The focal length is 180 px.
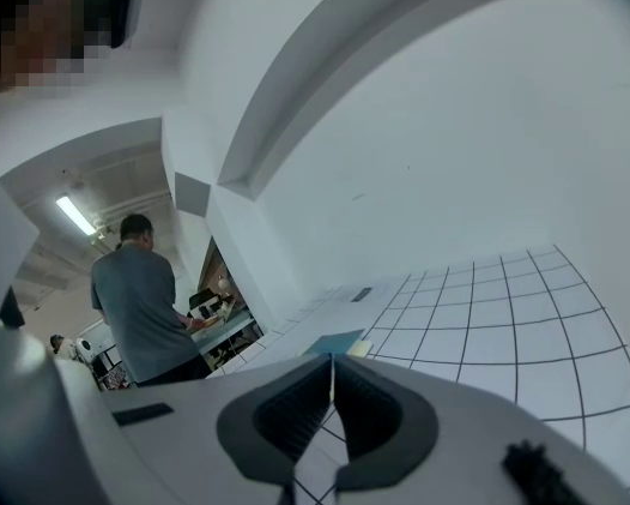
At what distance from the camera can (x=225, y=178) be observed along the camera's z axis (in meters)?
0.87

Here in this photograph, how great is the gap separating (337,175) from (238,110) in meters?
0.44

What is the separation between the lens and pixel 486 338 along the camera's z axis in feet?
0.53

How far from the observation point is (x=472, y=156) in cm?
29.0

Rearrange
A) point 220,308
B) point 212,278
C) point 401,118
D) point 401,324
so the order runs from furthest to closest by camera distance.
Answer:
point 212,278, point 220,308, point 401,118, point 401,324

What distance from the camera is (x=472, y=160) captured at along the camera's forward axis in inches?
11.51

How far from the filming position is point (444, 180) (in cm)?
35.3

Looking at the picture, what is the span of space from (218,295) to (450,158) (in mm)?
2455

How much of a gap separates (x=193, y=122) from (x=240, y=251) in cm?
84.1

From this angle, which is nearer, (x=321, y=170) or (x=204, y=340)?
(x=321, y=170)

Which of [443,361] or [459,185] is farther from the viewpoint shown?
[459,185]

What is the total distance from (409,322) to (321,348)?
0.18 metres

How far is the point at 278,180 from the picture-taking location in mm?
783

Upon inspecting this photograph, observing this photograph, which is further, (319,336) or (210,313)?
(210,313)

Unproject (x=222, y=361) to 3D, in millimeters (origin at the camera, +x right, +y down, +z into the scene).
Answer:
(-1355, 1521, 2219)

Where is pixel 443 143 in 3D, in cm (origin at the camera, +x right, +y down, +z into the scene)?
(28.9, -25.9, 32.5)

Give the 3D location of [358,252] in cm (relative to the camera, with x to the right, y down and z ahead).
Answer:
(15.0, -0.1, 61.1)

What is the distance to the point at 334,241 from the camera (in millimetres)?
673

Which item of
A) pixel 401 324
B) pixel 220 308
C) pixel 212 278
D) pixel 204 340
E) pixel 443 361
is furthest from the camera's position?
pixel 212 278

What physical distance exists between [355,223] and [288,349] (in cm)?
42.7

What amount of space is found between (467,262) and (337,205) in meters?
0.43

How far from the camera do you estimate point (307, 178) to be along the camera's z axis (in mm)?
660

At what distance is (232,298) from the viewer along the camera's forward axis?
179.0 cm
